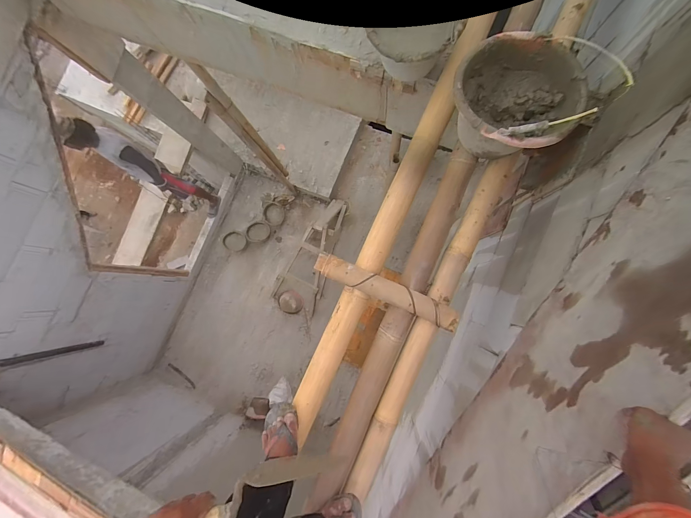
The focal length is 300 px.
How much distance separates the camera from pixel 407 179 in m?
0.877

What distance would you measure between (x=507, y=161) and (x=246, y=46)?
1.078m

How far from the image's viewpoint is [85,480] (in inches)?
57.65

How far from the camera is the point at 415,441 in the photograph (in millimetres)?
1361

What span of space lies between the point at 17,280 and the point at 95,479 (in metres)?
1.225

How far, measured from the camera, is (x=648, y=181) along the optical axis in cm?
58.2

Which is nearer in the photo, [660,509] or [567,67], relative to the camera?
[660,509]

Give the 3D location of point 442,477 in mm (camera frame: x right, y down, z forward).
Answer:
(301, 673, 918)

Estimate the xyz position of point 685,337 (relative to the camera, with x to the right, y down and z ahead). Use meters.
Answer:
(0.469, 0.108, 0.411)

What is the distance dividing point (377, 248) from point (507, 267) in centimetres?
59.6

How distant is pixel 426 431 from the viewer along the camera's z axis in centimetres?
128.9

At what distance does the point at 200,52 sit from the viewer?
53.58 inches

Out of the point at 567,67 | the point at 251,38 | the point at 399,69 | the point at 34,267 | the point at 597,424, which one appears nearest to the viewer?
the point at 597,424

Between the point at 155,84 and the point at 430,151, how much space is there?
2149mm

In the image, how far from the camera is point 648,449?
1.247 ft

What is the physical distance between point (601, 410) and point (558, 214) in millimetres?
618

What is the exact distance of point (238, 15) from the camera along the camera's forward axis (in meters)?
1.066

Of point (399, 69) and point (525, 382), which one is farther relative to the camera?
point (399, 69)

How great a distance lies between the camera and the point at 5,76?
1.424 m

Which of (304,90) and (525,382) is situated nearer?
(525,382)

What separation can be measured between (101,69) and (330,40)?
159.0cm

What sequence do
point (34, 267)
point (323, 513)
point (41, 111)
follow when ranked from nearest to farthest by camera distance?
point (323, 513) < point (41, 111) < point (34, 267)

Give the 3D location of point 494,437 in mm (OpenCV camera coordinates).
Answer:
(377, 448, 749)
